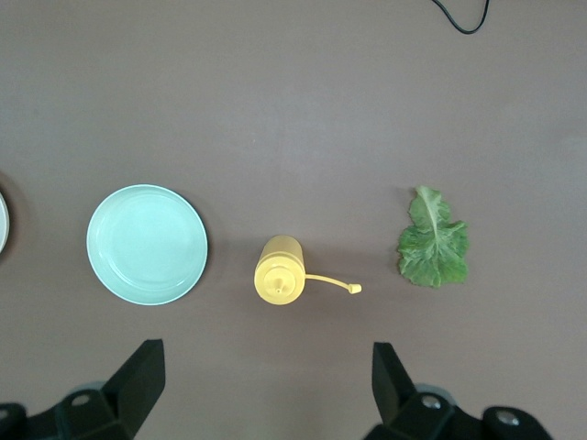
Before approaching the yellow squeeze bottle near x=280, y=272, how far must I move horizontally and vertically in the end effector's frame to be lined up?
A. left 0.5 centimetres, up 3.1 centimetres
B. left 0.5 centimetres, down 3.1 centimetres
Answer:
B.
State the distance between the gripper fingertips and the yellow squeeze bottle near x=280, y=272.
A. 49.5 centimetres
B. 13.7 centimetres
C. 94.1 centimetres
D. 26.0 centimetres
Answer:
D.
